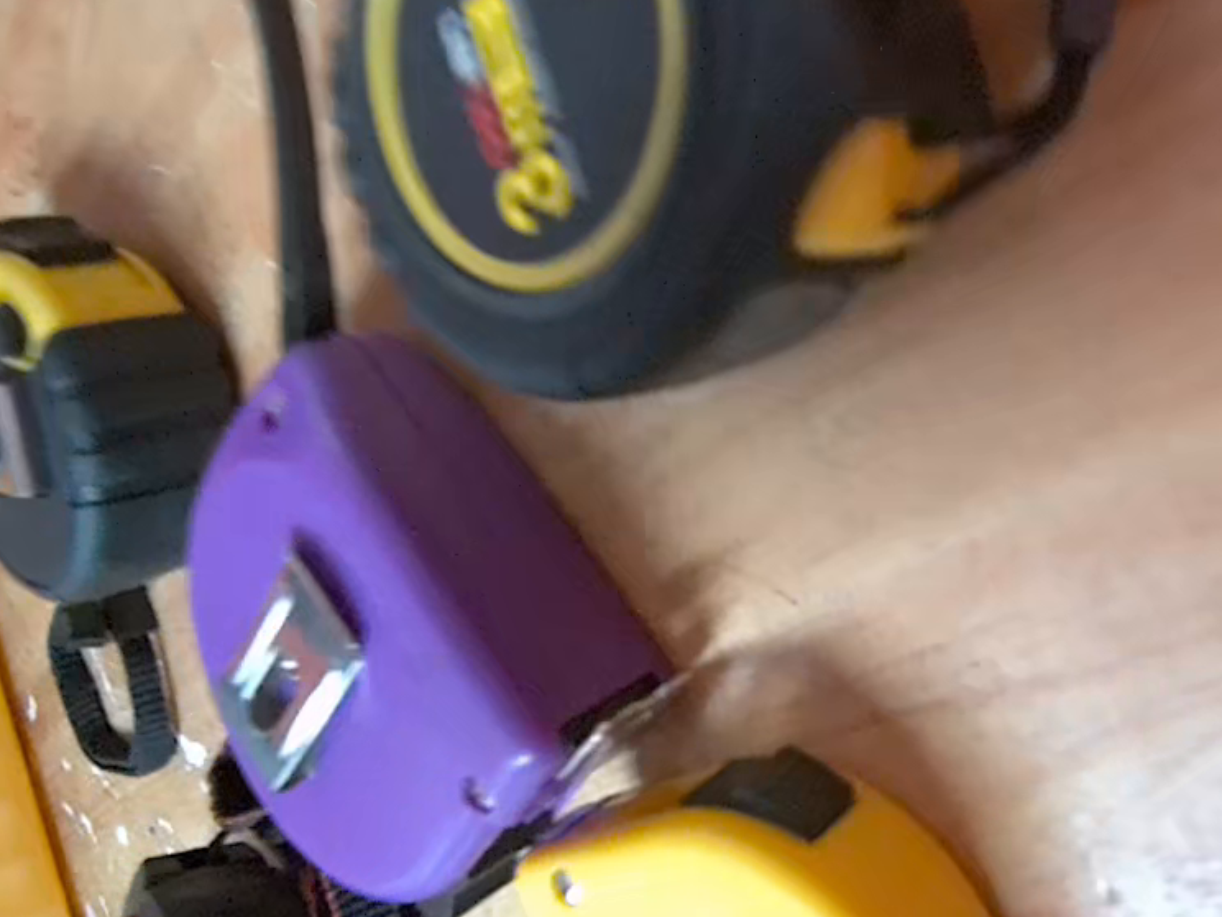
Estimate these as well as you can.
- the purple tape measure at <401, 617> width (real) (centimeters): 5.9
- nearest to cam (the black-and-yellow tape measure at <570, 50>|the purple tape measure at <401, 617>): black-and-yellow tape measure
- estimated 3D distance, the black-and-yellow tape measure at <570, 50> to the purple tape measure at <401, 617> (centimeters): 7.4
